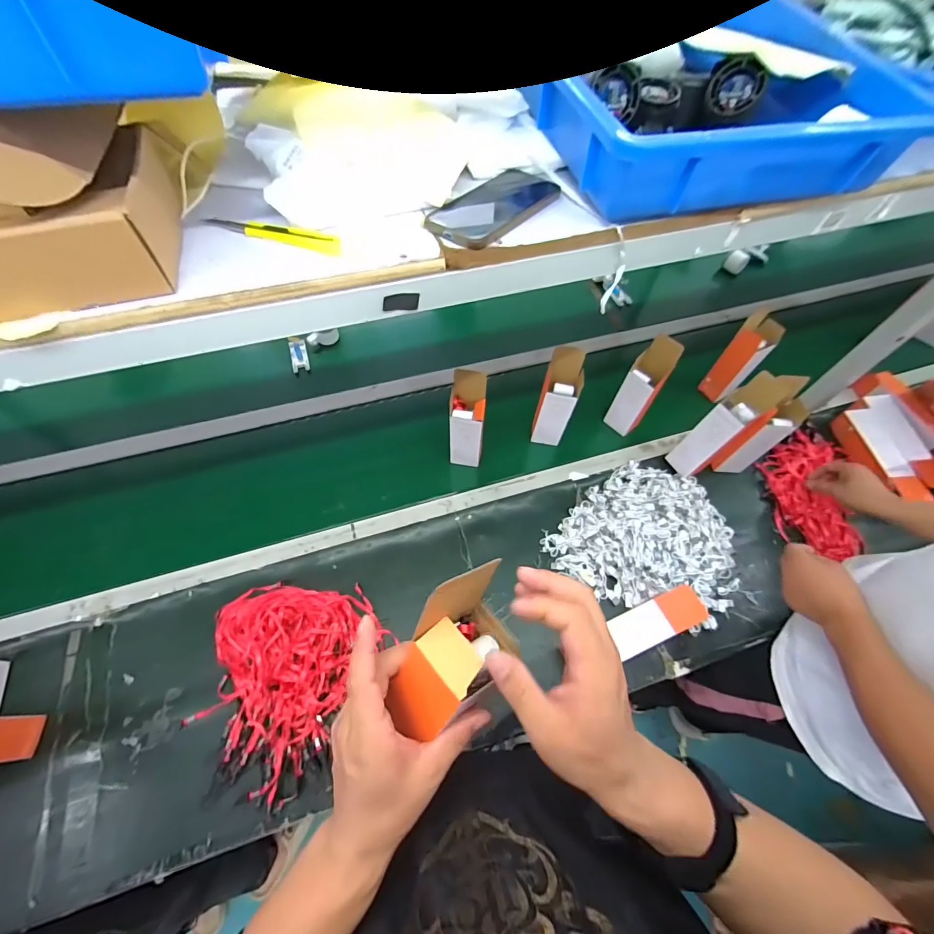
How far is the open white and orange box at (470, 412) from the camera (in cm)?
83.3
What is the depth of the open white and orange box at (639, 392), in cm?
89.2
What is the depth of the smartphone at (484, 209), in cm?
44.7
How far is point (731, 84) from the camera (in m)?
0.43
